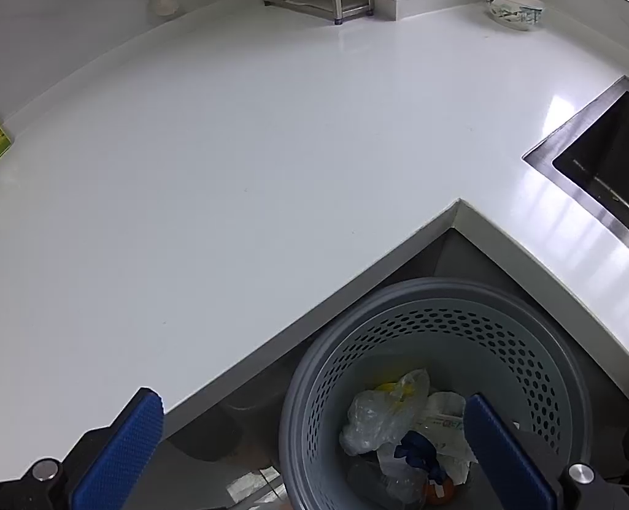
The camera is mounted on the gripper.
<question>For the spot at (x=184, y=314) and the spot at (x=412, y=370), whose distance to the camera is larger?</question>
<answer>the spot at (x=412, y=370)</answer>
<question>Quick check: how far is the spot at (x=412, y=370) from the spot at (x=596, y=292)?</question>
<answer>25.9 cm</answer>
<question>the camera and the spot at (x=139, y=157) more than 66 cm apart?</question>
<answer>no</answer>
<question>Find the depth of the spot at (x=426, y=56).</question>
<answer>43.6 cm</answer>
